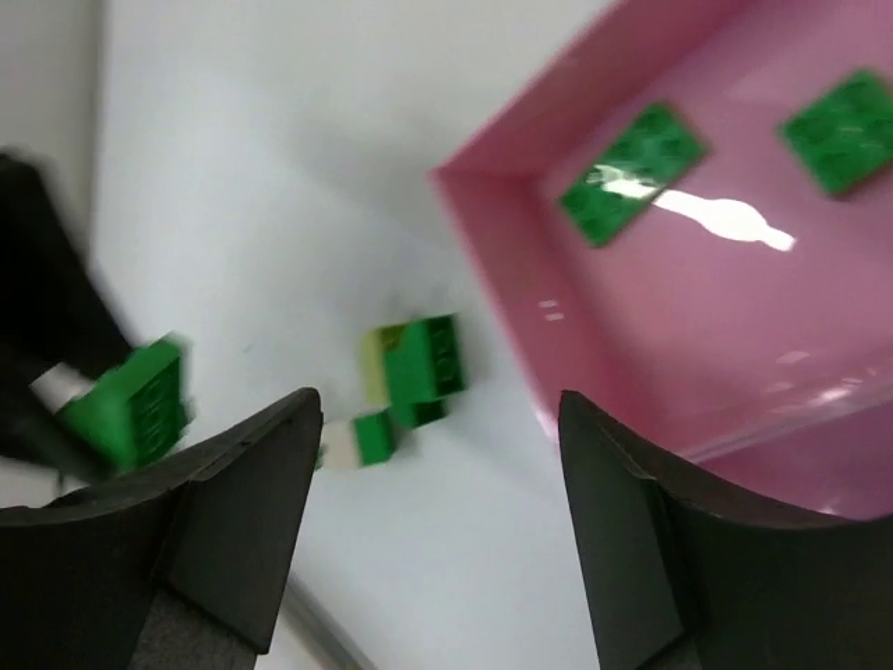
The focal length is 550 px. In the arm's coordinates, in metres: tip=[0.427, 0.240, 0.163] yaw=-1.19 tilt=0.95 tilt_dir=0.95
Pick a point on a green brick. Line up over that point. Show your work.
Green brick: pixel (659, 150)
Going straight down, the gripper lands at: (628, 344)
Offset right in the picture ~ 0.014 m
Offset up in the picture ~ 0.088 m
Picture right, in the arm's axes = (cos(yaw), sin(yaw)) = (cos(-1.19), sin(-1.19)) = (0.372, -0.928)
Picture up, in the arm's axes = (-sin(yaw), cos(yaw)) = (0.928, 0.372)
Move = offset right * picture right + offset up * picture up = 0.014 * (0.372, -0.928) + 0.088 * (0.928, 0.372) = (0.087, 0.020) m
Target = tip + move = (0.427, 0.240) + (0.087, 0.020) = (0.514, 0.260) m
Distance to move = sqrt(0.087**2 + 0.020**2) = 0.089 m
Already lined up (within 0.02 m)? 0.089 >= 0.02, so no
